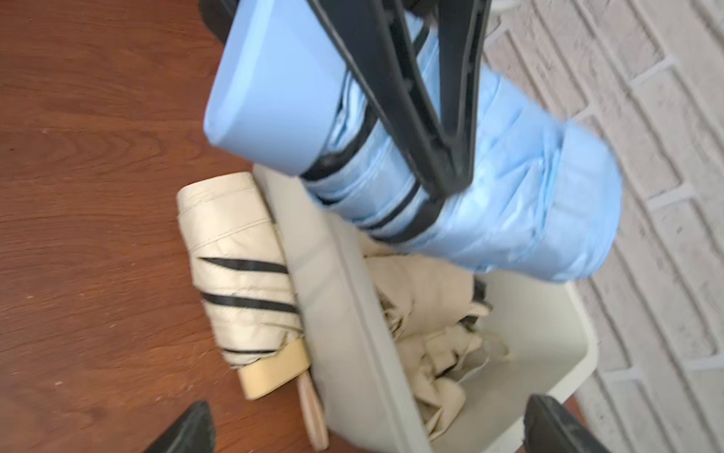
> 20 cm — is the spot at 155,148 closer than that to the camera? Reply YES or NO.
NO
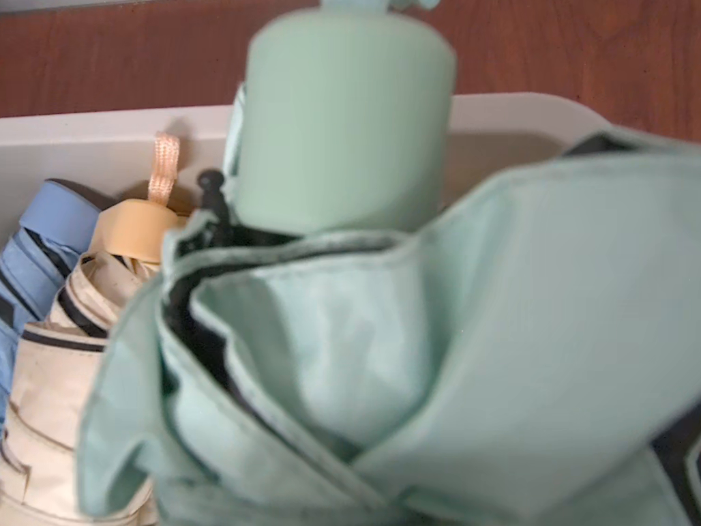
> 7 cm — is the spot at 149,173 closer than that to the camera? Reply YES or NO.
NO
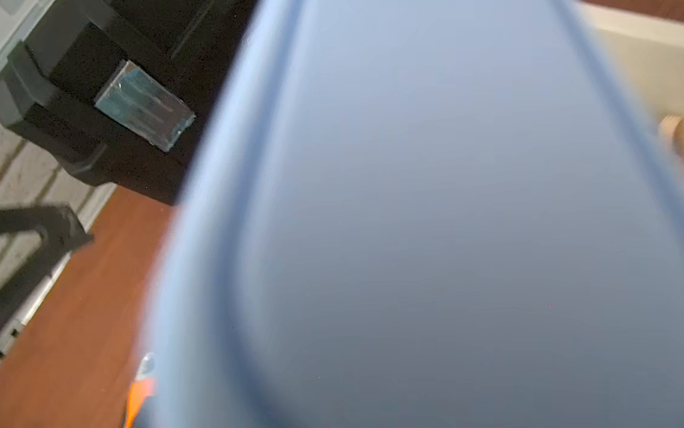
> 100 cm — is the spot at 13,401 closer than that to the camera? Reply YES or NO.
YES
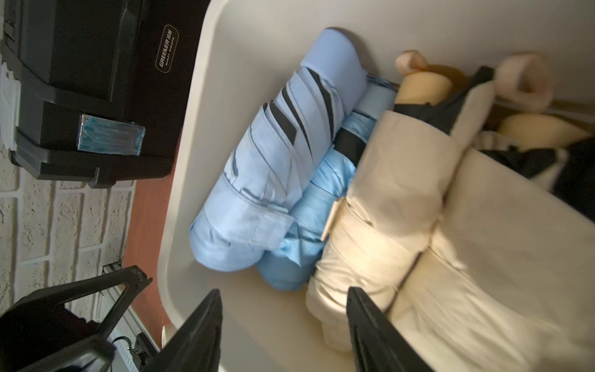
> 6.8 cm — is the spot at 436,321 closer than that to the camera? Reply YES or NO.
NO
